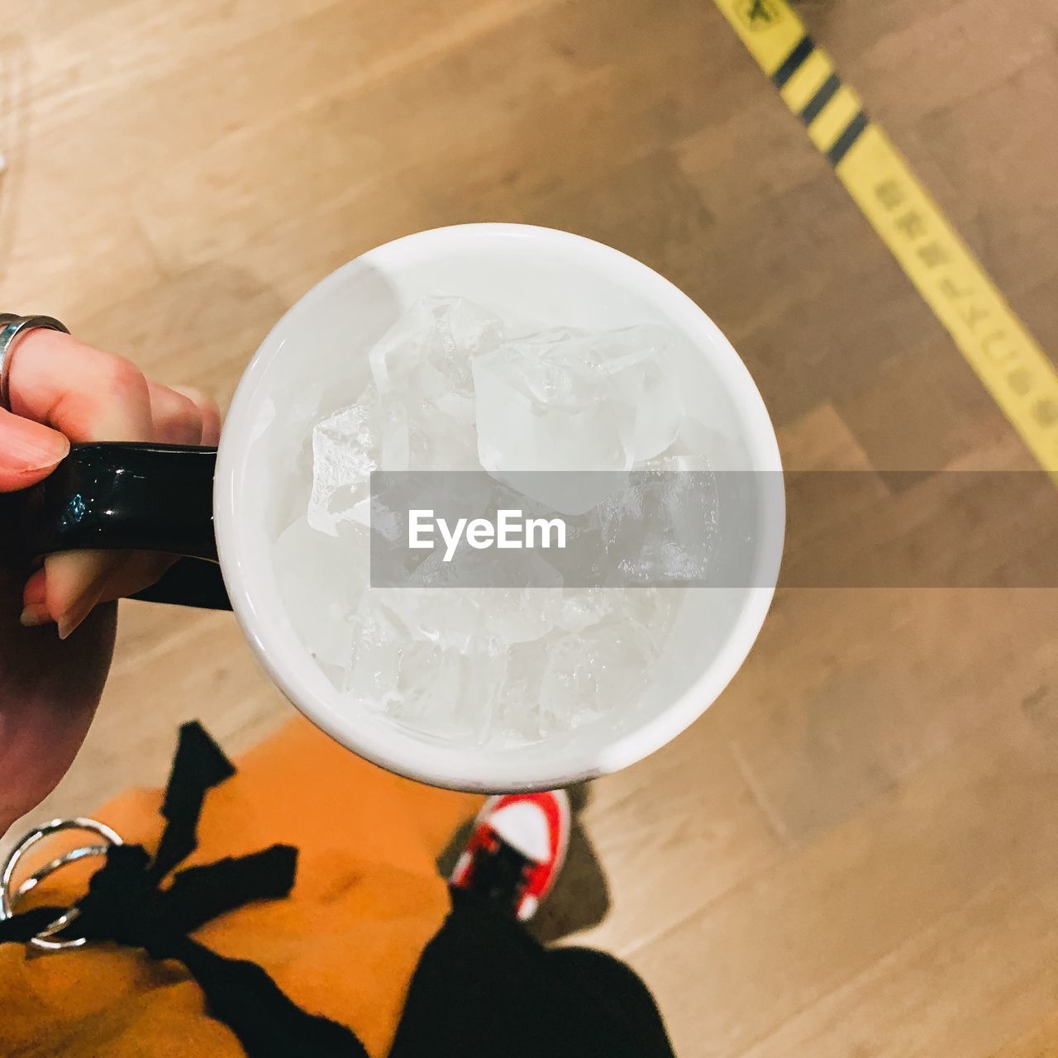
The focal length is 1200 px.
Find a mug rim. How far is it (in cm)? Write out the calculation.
Position in the image: (434, 756)
Opposite edges: (307, 714), (722, 333)
Apparent span = sqrt((722 - 307)**2 + (714 - 333)**2) = 563 px
Actual span ~ 8.3 cm
Distance = focal length * actual span / apparent span = 1200 * 8.3 / 563 = 17.7 cm
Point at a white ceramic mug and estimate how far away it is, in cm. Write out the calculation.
Position in the image: (340, 373)
Opposite edges: (76, 452), (780, 516)
Apparent span = sqrt((780 - 76)**2 + (516 - 452)**2) = 707 px
Actual span ~ 10.8 cm
Distance = focal length * actual span / apparent span = 1200 * 10.8 / 707 = 18.3 cm
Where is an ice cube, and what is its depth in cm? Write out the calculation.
Position in the image: (575, 411)
Opposite edges: (478, 442), (673, 377)
Apparent span = sqrt((673 - 478)**2 + (442 - 377)**2) = 206 px
Actual span ~ 3.4 cm
Distance = focal length * actual span / apparent span = 1200 * 3.4 / 206 = 19.8 cm
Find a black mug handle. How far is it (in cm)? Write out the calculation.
Position in the image: (132, 513)
Opposite edges: (10, 494), (215, 539)
Apparent span = sqrt((215 - 10)**2 + (539 - 494)**2) = 210 px
Actual span ~ 3.1 cm
Distance = focal length * actual span / apparent span = 1200 * 3.1 / 210 = 17.7 cm
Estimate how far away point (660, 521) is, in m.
0.197
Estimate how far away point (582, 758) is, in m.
0.175
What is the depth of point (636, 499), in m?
0.198
